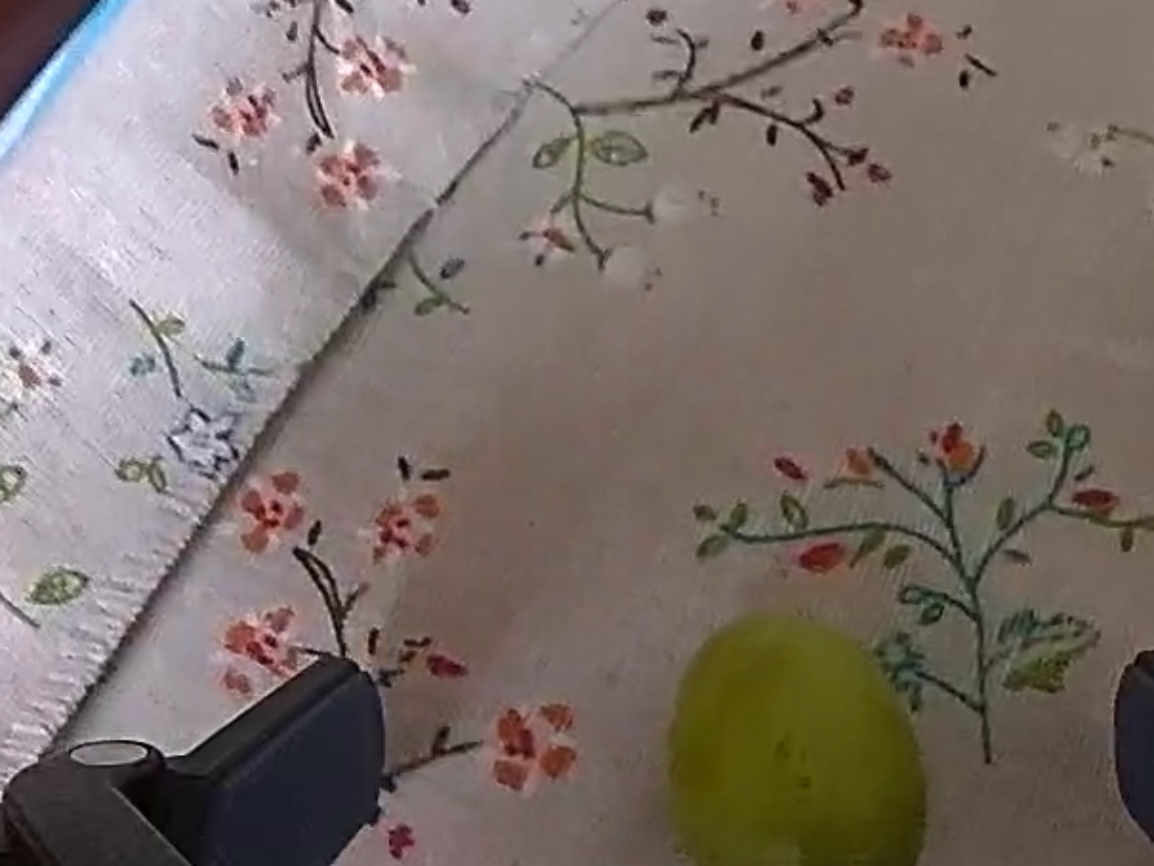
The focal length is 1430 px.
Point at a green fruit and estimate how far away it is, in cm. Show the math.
Position in the image: (792, 735)
Edges: (670, 772), (924, 772)
Size in the image = 924 − 670 = 254 px
True size ≈ 2.7 cm
Depth = focal length × true size / size in the image = 1430 × 2.7 / 254 = 15.2 cm
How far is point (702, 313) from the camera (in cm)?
19.6
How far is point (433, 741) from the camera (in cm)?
16.6
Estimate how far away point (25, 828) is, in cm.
8.3
